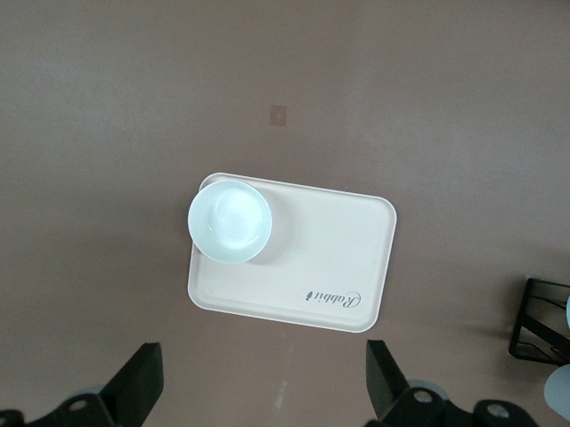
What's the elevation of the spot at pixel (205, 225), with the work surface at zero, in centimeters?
3.3 cm

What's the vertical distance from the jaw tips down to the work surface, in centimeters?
37.9 cm

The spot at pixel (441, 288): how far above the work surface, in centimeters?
0.0 cm

